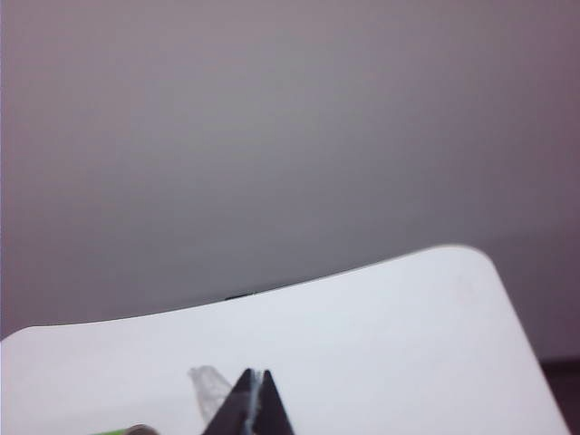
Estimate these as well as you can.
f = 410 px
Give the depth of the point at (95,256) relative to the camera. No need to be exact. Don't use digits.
One hundred one centimetres.
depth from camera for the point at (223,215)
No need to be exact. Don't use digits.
Eighty-nine centimetres.
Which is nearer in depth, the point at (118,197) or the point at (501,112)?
The point at (501,112).
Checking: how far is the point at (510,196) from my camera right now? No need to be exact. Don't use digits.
Seventy-eight centimetres.
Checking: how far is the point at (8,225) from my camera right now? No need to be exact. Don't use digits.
Ninety-nine centimetres.
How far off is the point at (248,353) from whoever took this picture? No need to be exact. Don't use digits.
Forty-five centimetres.
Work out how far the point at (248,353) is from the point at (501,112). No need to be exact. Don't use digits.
Fifty-seven centimetres.
